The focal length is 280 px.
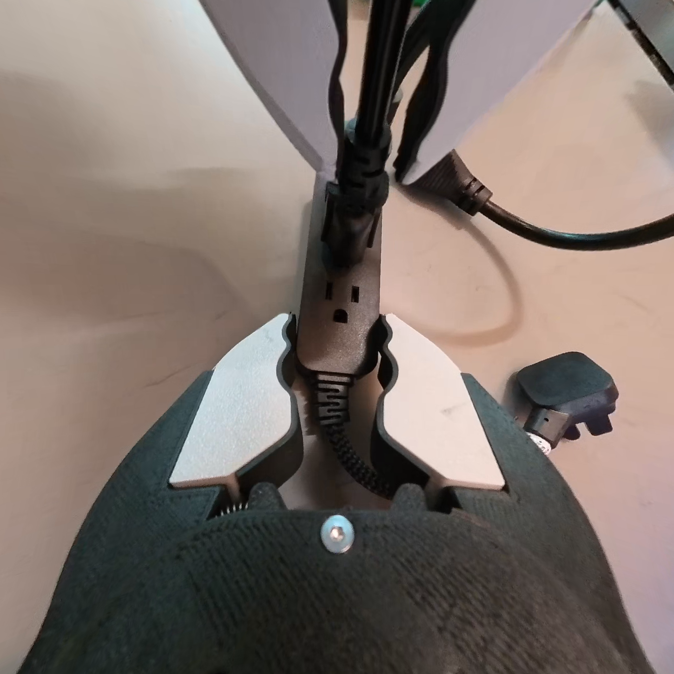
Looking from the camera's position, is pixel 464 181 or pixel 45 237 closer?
pixel 45 237

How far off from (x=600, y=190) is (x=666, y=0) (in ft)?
1.193

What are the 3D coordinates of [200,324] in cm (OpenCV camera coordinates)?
(-7.0, -0.7, 14.5)

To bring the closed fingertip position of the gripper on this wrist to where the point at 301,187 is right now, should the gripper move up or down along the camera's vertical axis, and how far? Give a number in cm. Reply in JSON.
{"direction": "up", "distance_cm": 8.7}

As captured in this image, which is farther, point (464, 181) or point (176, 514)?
point (464, 181)

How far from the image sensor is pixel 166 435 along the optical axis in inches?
2.82

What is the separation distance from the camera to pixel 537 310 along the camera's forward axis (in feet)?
0.600

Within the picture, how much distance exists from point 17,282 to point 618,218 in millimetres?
388

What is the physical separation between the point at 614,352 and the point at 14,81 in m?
0.403

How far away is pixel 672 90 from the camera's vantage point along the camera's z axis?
0.939 feet

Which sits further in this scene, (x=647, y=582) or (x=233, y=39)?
(x=647, y=582)

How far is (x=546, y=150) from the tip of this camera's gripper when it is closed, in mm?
238

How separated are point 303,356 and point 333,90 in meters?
0.091

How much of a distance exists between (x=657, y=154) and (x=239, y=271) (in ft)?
1.230

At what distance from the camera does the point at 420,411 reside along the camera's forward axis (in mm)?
79

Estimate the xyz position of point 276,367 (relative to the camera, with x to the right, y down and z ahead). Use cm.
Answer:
(-2.0, 1.0, 9.4)

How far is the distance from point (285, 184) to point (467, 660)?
0.205 metres

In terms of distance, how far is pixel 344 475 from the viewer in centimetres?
13.6

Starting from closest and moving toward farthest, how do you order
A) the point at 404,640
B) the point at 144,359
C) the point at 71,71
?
the point at 404,640
the point at 144,359
the point at 71,71

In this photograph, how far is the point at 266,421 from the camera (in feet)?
0.248

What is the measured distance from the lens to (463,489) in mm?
61

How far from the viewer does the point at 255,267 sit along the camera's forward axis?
0.159 m

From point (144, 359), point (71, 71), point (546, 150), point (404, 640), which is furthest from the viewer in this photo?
point (546, 150)

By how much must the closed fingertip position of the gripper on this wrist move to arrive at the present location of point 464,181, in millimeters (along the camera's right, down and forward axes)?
(81, -90, 34)

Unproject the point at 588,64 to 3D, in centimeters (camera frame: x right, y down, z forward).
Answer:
(24.5, -26.5, 27.5)

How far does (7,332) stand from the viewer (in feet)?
0.425

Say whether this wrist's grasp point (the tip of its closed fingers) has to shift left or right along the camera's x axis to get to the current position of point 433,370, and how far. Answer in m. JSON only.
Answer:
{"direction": "right", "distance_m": 0.032}
